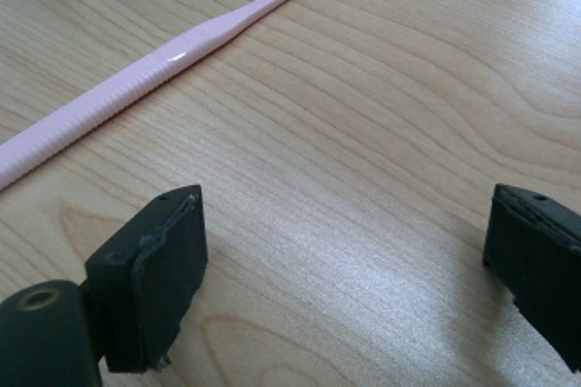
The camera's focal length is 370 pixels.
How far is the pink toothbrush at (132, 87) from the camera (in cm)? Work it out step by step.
True size: about 1.2 cm
Opposite edges: (121, 69), (139, 98)
Size in the image = sqrt((139 - 121)^2 + (98 - 69)^2) = 34 px
Distance from the camera = focal length * true size / size in the image = 370 * 1.2 / 34 = 13.1 cm
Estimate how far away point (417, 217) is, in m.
0.110
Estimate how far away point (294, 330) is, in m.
0.095
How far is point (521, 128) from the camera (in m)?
0.125
